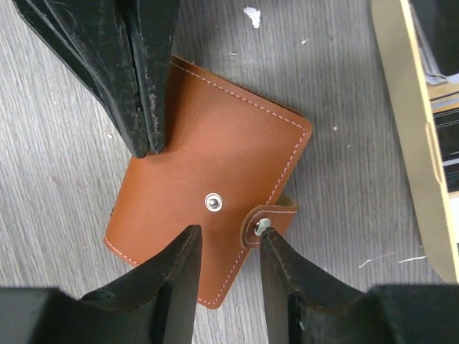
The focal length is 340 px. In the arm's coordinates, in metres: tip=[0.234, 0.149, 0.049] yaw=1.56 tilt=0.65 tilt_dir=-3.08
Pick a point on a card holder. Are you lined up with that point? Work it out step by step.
Card holder: pixel (210, 184)
Spot straight below the gripper: (229, 225)
Offset right in the image: about -0.009 m
Offset up in the image: about 0.020 m
Image right, in the arm's axes = (cos(yaw), sin(yaw)) = (cos(1.56), sin(1.56)) = (0.011, 1.000)
Image up, in the arm's axes = (-sin(yaw), cos(yaw)) = (-1.000, 0.011)
Move = offset right * image right + offset up * image up = -0.009 * (0.011, 1.000) + 0.020 * (-1.000, 0.011) = (-0.020, -0.009) m
New position = tip + move = (0.234, 0.149) + (-0.020, -0.009) = (0.214, 0.140) m
Length of the move = sqrt((-0.020)^2 + (-0.009)^2) = 0.022 m
Lined up (within 0.02 m)? 0.022 >= 0.02, so no
